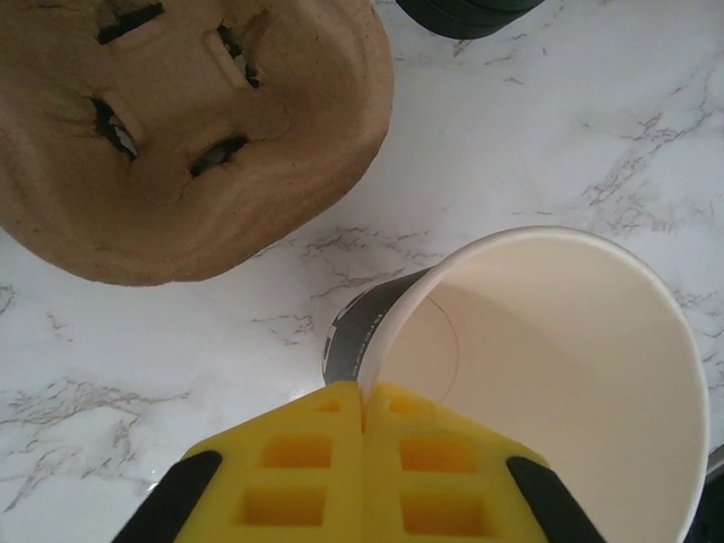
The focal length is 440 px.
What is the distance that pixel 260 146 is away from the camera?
0.142m

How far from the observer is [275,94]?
0.466 ft

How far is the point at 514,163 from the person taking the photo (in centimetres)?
23.0

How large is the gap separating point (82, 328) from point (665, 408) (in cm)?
19.9

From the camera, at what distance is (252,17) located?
0.130 meters

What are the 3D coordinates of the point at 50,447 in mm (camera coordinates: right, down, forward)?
(-125, 71, 176)

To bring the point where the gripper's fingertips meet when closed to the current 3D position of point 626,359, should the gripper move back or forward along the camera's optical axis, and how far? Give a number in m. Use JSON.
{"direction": "forward", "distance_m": 0.024}

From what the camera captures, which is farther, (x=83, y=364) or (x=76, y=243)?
(x=83, y=364)

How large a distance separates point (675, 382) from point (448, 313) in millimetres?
84

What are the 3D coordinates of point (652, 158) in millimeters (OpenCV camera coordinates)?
(173, -66, 260)

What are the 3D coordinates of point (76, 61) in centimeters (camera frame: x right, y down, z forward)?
(-8.6, -6.3, 13.3)

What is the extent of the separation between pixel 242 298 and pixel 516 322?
0.372 feet

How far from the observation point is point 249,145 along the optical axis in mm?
147

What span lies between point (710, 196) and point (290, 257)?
10.68 inches

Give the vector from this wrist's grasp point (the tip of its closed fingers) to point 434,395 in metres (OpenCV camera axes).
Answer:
(0.030, 0.023, 0.091)

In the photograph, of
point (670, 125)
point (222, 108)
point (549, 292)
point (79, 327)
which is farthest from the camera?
point (670, 125)

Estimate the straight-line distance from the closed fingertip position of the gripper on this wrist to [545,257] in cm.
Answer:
5.7

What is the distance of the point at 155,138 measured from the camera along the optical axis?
0.144 metres

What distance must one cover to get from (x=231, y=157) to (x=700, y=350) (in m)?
0.323

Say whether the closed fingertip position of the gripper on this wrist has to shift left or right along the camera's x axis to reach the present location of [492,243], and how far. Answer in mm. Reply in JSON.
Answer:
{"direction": "right", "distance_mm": 27}

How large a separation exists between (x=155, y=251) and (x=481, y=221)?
0.536ft

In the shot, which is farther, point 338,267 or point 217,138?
point 338,267

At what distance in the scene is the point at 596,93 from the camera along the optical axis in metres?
0.241

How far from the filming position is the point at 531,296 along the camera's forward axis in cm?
13.5

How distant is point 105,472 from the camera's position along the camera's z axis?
0.184 meters

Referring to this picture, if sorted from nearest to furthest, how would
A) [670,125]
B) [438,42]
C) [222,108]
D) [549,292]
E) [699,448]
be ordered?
[699,448]
[549,292]
[222,108]
[438,42]
[670,125]

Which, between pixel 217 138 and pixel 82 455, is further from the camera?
pixel 82 455
